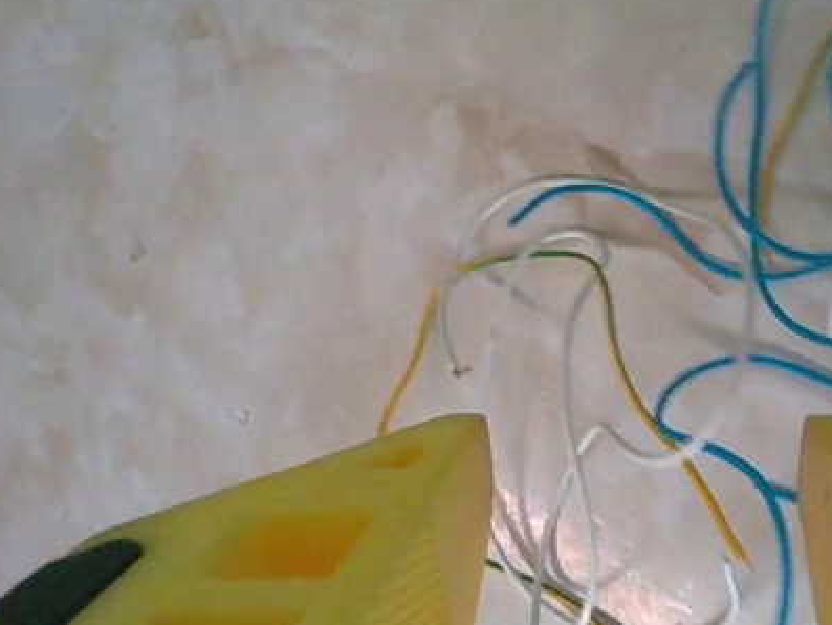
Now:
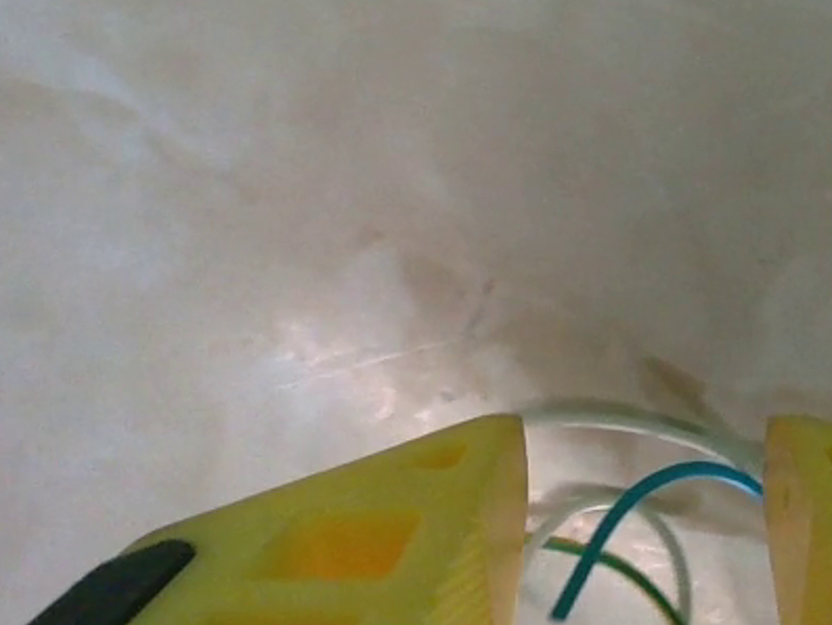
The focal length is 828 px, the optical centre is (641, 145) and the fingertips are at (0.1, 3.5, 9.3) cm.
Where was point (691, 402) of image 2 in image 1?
[614, 166]
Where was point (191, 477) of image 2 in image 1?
[340, 259]
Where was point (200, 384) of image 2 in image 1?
[353, 198]
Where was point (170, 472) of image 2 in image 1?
[335, 254]
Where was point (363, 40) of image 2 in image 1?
out of view
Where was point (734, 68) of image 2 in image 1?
out of view
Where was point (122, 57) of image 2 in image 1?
[322, 24]
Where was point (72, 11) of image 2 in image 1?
[298, 5]
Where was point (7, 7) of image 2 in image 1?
[268, 9]
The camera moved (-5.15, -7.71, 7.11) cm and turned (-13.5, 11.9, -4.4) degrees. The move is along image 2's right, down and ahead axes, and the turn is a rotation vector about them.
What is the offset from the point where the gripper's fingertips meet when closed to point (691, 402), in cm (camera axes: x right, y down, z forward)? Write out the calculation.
Match in image 1: (614, 166)
Lens distortion: small
Corrected for the turn = (614, 166) rotated by (13.5, -11.9, 4.4) degrees = (441, -44)
Parallax in y = -44 - 402 = -446 px
Pixels from centre = -44 - 145 = -189 px
Depth = (focal length * move down - pixels from centre * move ahead) / parallax = (828 * (-7.71) - (-189) * 7.11) / (-446) = (-6383.88 - (-1343.79)) / (-446) = -5040.09 / (-446) = 11.3 cm
Right of the camera = (x - centre x) * depth / focal length = (691 - 641) * 11.3 / 828 = 0.7 cm
Down from the camera = (y - centre y) * depth / focal length = (402 - 145) * 11.3 / 828 = 3.5 cm
From the fingertips = (right, down, depth) - fingertips = (0.7, 3.5, 11.3) - (0.1, 3.5, 9.3) = (0.6, 0.0, 2.0) cm
Between the fingers? no
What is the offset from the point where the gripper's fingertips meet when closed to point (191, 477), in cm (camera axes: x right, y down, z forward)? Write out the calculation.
Match in image 1: (340, 259)
Lens distortion: small
Corrected for the turn = (340, 259) rotated by (13.5, -11.9, 4.4) degrees = (125, 31)
Parallax in y = 31 - 477 = -446 px
Pixels from centre = 31 - 145 = -114 px
Depth = (focal length * move down - pixels from centre * move ahead) / parallax = (828 * (-7.71) - (-114) * 7.11) / (-446) = (-6383.88 - (-810.54)) / (-446) = -5573.34 / (-446) = 12.5 cm
Right of the camera = (x - centre x) * depth / focal length = (191 - 641) * 12.5 / 828 = -6.8 cm
Down from the camera = (y - centre y) * depth / focal length = (477 - 145) * 12.5 / 828 = 5.0 cm
From the fingertips = (right, down, depth) - fingertips = (-6.8, 5.0, 12.5) - (0.1, 3.5, 9.3) = (-6.9, 1.5, 3.2) cm
Between the fingers? no
